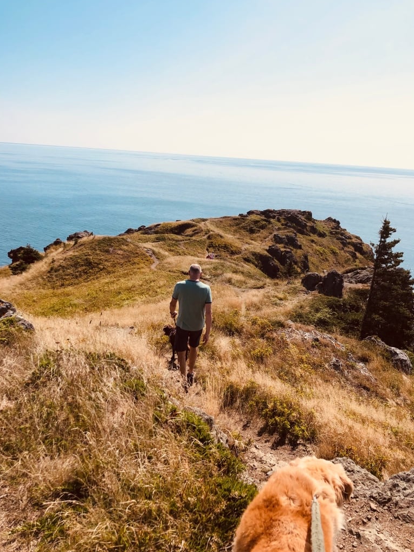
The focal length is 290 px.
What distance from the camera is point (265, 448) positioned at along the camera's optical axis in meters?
5.19

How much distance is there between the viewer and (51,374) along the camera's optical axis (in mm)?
4871

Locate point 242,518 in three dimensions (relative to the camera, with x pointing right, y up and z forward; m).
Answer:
(0.29, -1.98, 2.39)

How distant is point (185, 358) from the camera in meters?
7.11

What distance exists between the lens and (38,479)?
3282 millimetres

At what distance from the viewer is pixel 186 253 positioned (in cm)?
5505

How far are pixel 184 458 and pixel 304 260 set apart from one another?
7400cm

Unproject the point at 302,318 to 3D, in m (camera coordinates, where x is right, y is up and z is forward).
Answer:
(6.32, -2.77, 19.25)

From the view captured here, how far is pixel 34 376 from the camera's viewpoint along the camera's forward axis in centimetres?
489

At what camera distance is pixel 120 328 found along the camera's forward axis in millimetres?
12681

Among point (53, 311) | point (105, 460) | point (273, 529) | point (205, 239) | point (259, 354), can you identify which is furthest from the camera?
point (205, 239)

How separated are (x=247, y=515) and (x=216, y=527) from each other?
0.95 m

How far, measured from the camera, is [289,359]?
10.3m

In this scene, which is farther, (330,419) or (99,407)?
(330,419)

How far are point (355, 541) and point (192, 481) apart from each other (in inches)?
79.2

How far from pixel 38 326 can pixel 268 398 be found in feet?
22.7

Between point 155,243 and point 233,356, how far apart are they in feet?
163

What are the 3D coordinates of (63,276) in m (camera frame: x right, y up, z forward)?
(-20.56, -0.03, 41.74)

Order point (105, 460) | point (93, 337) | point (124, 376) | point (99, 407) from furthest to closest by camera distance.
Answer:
point (93, 337) > point (124, 376) > point (99, 407) > point (105, 460)

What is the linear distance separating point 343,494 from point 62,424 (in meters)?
3.50

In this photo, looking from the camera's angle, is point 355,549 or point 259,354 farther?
point 259,354

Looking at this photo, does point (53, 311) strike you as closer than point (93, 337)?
No

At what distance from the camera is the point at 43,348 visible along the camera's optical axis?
579 centimetres
